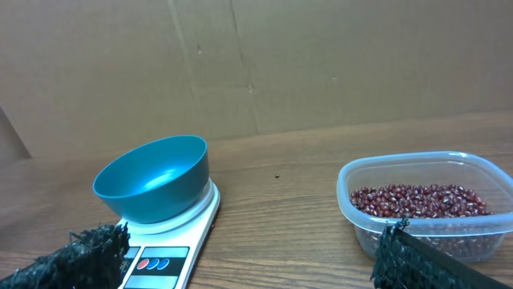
- Range to the white scale at pixel column 166, row 242?
1: 13 inches 2: 20 inches
- 1
- I need to point straight at the white scale at pixel column 166, row 242. How much left/right, how much up/down?
1: right 5 inches, up 7 inches 2: right 5 inches, down 7 inches 3: left 5 inches, up 7 inches 4: left 5 inches, down 7 inches
- 4
- side-to-side offset of the blue bowl at pixel column 173, row 167 from fingertips
1: left 6 inches 2: right 6 inches
- 1
- How far is the blue bowl at pixel column 173, row 167 from me, looking through this camera?
1: 18 inches 2: 29 inches
- 1
